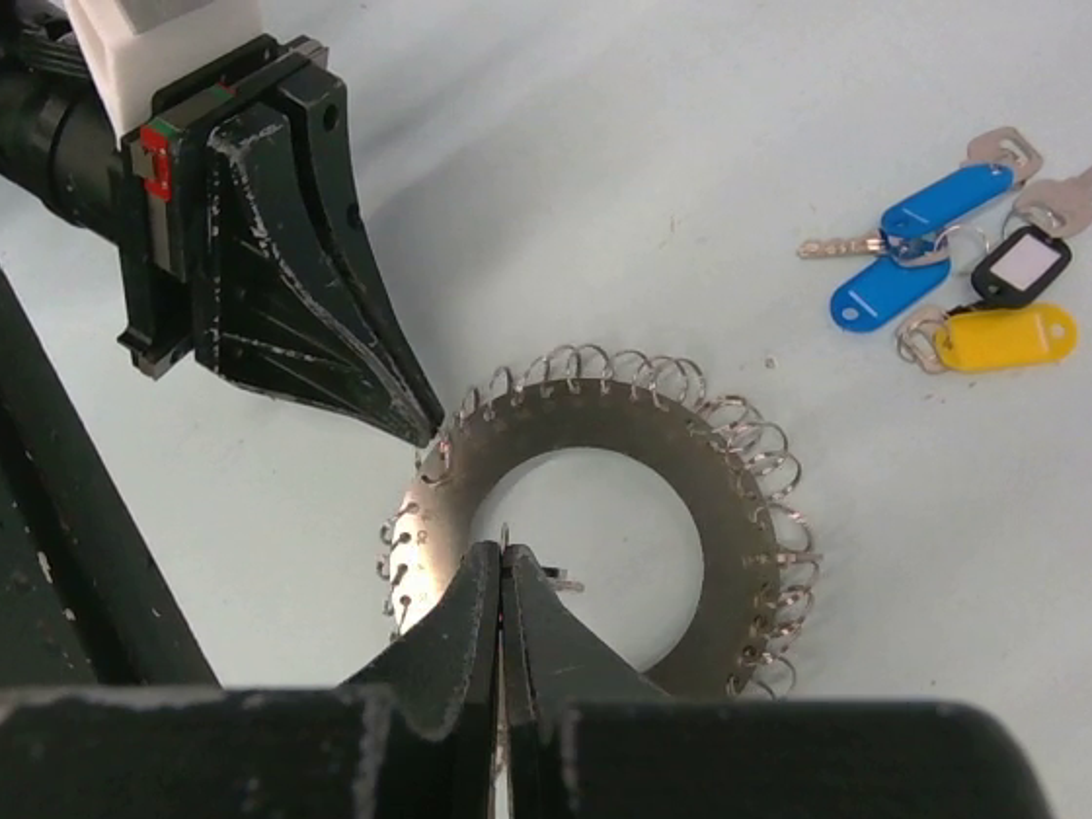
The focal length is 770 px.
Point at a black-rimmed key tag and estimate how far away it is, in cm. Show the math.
Location: (1016, 272)
Edges: (994, 249), (1039, 293)
Span in pixels = sqrt((1039 - 994)^2 + (293 - 249)^2) = 63 px
Real span ≈ 2.2 cm
Depth = focal length * real span / span in pixels = 770 * 2.2 / 63 = 26.9 cm
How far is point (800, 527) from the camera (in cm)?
27.3
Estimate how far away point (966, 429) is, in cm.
27.0
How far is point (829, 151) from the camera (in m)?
0.302
